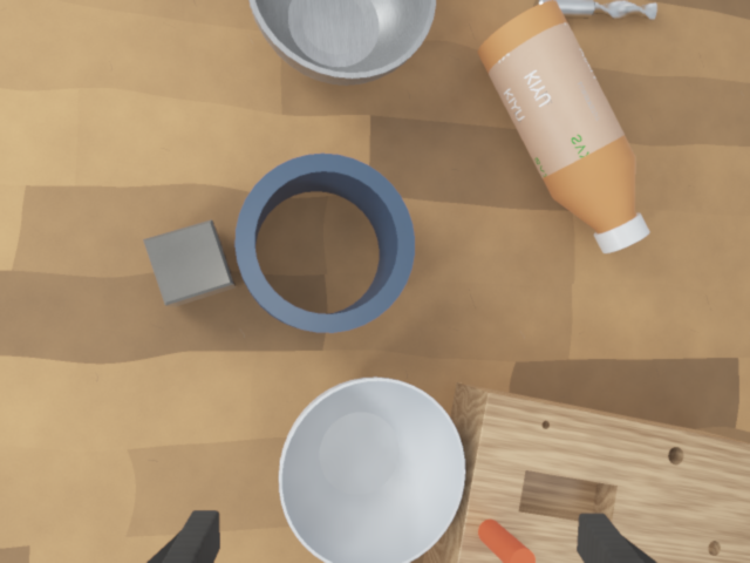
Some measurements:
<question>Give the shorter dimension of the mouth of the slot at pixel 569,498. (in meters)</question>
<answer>0.023</answer>
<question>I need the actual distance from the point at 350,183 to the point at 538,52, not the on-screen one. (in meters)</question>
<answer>0.134</answer>
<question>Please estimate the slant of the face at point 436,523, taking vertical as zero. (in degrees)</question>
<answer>6</answer>
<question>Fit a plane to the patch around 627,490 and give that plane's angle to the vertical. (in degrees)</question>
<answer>90</answer>
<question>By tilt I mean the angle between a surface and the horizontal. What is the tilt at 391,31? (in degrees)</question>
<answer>46</answer>
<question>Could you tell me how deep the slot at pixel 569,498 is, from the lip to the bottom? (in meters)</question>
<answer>0.018</answer>
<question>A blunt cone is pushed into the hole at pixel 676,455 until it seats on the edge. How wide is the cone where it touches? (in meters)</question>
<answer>0.011</answer>
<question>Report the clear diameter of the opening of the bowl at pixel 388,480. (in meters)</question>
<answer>0.096</answer>
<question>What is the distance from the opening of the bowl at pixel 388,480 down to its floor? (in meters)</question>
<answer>0.046</answer>
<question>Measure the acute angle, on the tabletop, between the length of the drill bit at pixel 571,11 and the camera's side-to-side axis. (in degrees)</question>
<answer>5</answer>
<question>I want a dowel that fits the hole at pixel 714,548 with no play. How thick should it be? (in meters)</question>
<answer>0.009</answer>
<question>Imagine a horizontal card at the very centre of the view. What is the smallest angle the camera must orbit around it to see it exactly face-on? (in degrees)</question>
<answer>12</answer>
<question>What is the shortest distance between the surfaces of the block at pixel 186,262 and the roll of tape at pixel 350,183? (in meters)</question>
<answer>0.006</answer>
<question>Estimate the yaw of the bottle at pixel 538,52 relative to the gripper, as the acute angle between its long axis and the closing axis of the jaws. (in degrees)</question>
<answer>60</answer>
